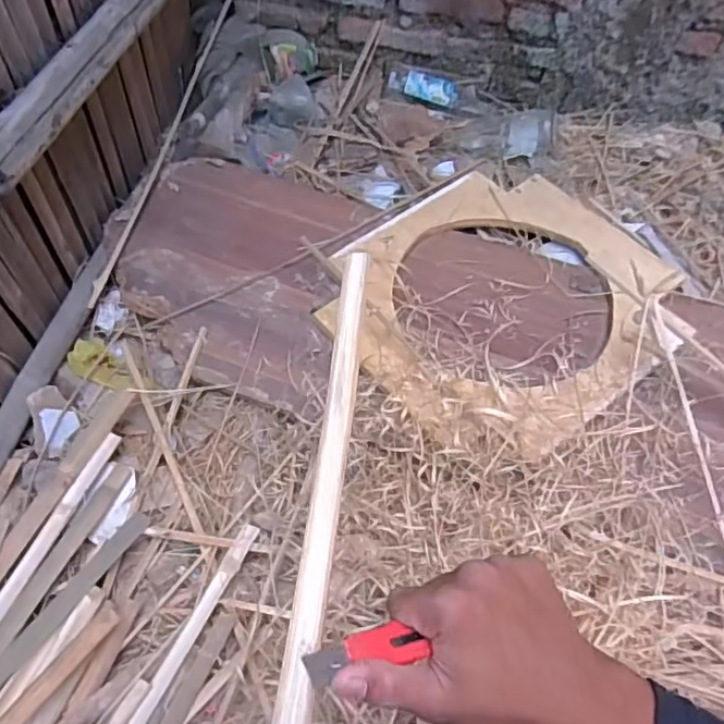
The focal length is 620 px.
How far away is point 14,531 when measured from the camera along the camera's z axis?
0.72m

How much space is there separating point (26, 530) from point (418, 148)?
0.95m

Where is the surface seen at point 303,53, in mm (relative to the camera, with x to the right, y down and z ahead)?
(-124, -610, 1302)

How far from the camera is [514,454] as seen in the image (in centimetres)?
81.4

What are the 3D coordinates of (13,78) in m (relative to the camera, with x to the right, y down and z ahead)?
(-0.446, -0.358, 0.788)

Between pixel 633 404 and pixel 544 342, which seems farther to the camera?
pixel 544 342

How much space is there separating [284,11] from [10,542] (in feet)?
3.66

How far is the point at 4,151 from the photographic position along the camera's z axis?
723 mm

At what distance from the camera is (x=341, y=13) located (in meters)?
1.28

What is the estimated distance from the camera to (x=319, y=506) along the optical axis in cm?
33.7

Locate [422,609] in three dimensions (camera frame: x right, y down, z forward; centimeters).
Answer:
(3.0, 12.5, 30.8)

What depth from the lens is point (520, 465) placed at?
803mm

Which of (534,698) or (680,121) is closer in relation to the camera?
(534,698)

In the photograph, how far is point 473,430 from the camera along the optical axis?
836 millimetres

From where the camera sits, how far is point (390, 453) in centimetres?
80.1

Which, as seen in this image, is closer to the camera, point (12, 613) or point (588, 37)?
point (12, 613)

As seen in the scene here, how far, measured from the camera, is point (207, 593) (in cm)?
72.1

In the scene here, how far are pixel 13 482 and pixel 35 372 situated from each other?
173 millimetres

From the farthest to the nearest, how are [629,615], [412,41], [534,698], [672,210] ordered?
[412,41] → [672,210] → [629,615] → [534,698]

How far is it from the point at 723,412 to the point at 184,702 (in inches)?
30.56

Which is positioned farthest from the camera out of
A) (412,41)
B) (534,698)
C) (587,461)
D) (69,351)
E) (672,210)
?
(412,41)

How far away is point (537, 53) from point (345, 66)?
0.37m

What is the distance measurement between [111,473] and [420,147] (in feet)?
2.74
